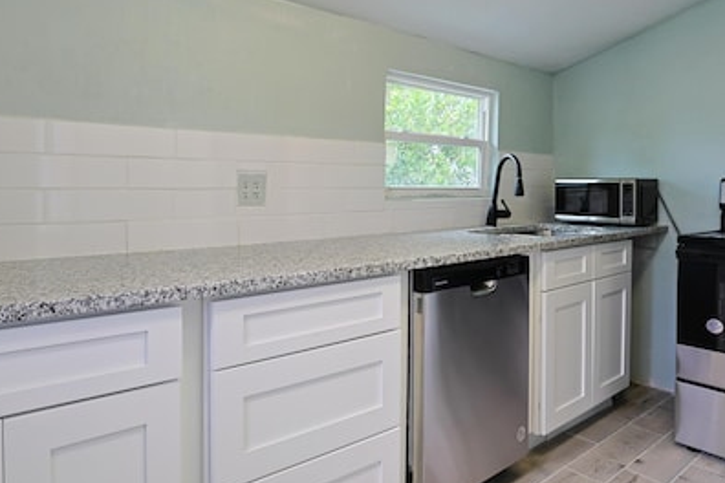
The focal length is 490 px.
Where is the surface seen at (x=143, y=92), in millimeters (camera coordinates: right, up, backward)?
(-709, 484, -1499)

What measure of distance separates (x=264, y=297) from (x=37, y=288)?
0.49 m

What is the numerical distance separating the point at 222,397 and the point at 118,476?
0.25 metres

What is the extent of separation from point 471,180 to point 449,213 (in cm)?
36

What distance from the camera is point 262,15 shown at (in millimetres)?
1749

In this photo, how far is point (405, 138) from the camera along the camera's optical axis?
2371mm

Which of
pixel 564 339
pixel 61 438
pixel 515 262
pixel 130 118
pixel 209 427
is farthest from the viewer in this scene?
pixel 564 339

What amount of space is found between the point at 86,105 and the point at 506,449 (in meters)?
1.85

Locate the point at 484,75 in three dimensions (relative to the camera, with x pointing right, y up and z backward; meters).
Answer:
(0.66, 0.91, -2.67)

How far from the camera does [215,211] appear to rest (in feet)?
5.54

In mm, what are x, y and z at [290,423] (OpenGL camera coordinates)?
(-190, -457, -1295)

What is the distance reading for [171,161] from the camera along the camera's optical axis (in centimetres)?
157

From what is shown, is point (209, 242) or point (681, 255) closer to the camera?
point (209, 242)

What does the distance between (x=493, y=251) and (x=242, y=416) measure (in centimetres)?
99

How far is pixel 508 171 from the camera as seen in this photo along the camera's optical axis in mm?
2936

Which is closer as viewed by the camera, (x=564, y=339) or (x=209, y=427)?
(x=209, y=427)

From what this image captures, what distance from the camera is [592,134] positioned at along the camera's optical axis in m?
2.99

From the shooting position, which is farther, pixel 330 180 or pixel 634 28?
pixel 634 28

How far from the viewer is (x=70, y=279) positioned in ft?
3.59

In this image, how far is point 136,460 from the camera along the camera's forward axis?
1.04m

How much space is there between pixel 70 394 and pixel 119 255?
0.62 m

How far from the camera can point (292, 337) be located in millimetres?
1275

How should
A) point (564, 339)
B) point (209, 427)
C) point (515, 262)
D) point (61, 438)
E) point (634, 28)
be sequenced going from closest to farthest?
point (61, 438) < point (209, 427) < point (515, 262) < point (564, 339) < point (634, 28)
